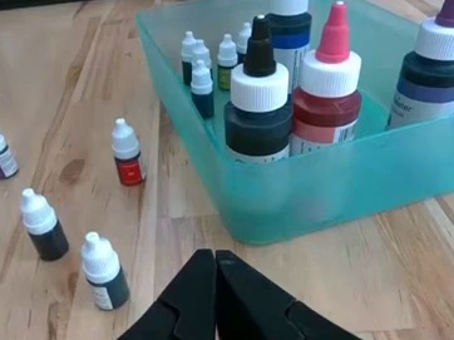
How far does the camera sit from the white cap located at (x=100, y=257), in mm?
196
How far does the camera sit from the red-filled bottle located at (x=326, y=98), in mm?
195
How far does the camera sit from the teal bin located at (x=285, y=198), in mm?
208
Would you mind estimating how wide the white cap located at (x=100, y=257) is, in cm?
1.8
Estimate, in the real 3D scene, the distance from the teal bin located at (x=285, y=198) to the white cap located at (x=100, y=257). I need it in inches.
3.8
